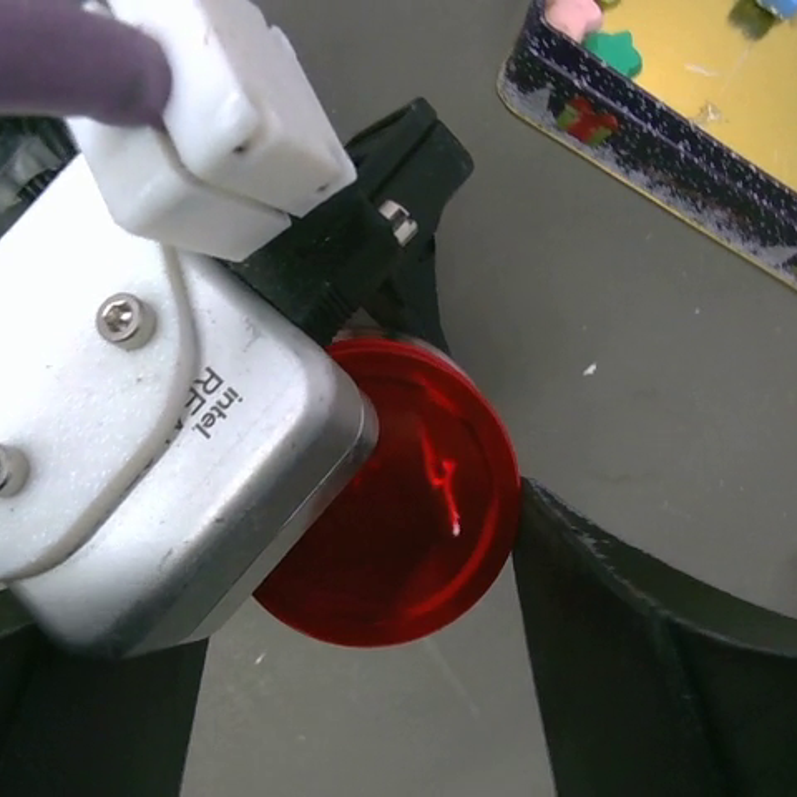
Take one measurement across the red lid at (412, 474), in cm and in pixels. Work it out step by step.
Actual size ≈ 6.0 cm
Edges: (361, 646), (446, 363)
Size in the image = sqrt((446 - 361)^2 + (646 - 363)^2) = 295 px
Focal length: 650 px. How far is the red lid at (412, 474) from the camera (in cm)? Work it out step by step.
Distance = focal length * actual size / size in the image = 650 * 6.0 / 295 = 13.2 cm
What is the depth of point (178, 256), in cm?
6.7
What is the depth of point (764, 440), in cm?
27.4
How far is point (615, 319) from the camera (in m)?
0.266
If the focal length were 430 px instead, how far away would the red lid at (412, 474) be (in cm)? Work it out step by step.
Distance = focal length * actual size / size in the image = 430 * 6.0 / 295 = 8.7 cm
